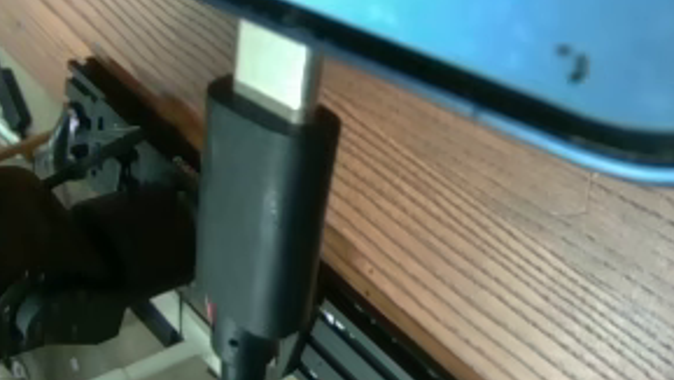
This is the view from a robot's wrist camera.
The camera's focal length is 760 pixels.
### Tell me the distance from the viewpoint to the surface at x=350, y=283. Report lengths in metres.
around 0.392 metres

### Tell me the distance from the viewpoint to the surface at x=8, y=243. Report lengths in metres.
around 0.312 metres

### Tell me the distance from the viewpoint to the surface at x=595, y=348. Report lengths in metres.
around 0.309 metres

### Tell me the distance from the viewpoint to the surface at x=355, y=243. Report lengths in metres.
around 0.382 metres

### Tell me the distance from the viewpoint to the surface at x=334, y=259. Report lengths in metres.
around 0.396 metres

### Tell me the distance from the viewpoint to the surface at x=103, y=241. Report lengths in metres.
around 0.362 metres

